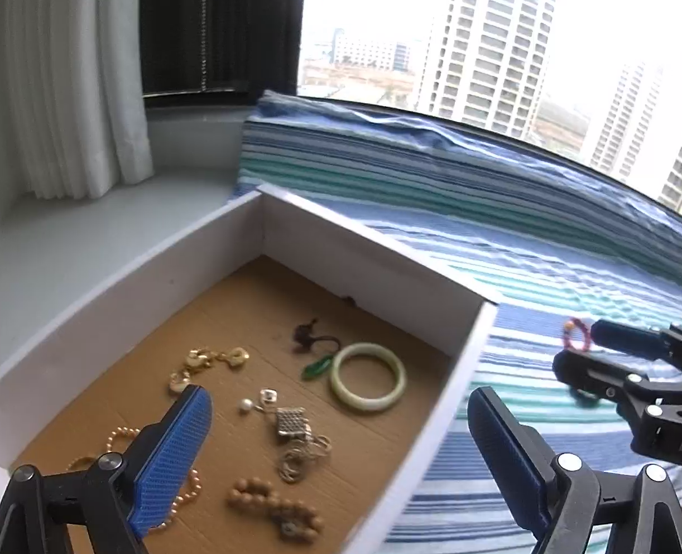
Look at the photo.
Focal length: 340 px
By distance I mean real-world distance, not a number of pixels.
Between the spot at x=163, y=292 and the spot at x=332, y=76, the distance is 576 mm.
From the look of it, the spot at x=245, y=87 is 656 mm from the camera.
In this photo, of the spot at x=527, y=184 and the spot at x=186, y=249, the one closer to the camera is the spot at x=186, y=249.
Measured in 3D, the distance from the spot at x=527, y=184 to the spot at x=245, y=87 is 615 mm.
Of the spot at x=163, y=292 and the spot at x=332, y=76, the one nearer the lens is the spot at x=163, y=292.
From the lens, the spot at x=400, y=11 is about 548 mm away.
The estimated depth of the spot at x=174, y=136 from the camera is 601 mm.
